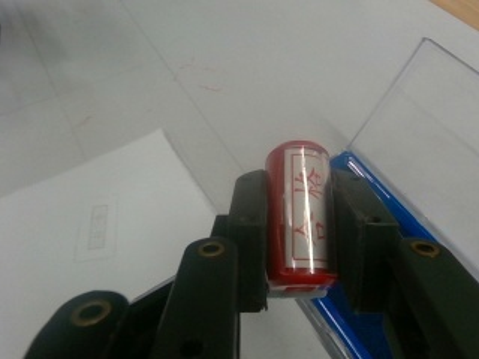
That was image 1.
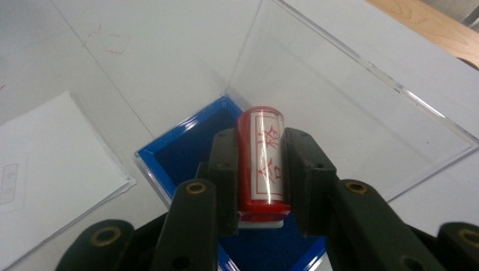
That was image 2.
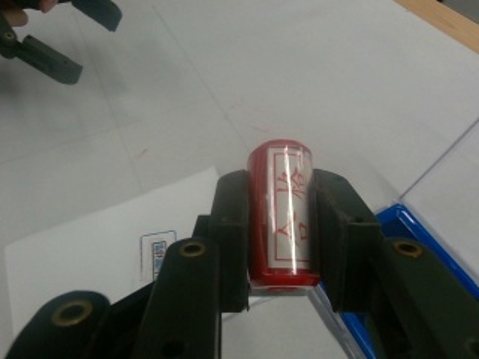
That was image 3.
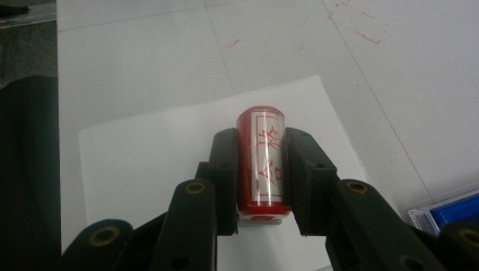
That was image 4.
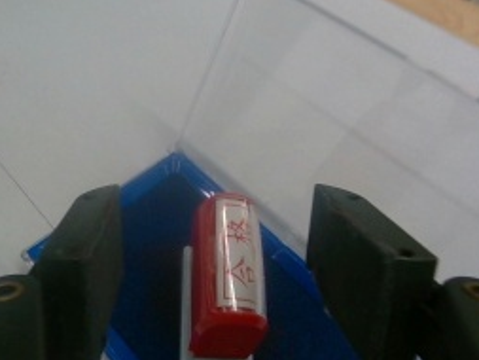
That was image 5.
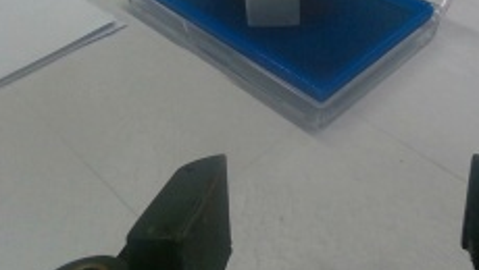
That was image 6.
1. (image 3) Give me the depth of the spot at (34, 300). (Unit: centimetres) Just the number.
20.1
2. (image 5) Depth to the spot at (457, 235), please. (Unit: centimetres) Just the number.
21.4
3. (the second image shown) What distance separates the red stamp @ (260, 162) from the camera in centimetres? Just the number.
8.9
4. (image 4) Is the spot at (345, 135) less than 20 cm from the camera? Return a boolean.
true
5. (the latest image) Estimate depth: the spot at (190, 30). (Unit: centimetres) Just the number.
22.2
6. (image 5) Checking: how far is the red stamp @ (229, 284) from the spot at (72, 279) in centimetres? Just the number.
5.7
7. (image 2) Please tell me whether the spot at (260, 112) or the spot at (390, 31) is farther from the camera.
spot at (390, 31)
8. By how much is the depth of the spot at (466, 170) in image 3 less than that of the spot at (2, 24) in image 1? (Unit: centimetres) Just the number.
7.4
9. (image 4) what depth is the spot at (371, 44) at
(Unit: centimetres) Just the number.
18.1
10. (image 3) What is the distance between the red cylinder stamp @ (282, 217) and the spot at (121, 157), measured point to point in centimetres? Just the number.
21.2
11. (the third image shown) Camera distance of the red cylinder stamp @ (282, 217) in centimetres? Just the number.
8.9
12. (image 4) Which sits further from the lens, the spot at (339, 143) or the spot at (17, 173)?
spot at (17, 173)
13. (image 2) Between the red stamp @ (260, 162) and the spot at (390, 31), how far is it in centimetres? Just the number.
28.2
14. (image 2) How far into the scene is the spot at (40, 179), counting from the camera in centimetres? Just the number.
17.7
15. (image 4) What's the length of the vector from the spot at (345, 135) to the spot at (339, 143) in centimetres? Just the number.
0.7
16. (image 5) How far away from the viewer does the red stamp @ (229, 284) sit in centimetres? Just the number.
11.6
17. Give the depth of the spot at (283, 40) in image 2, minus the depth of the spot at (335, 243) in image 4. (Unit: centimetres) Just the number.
11.5
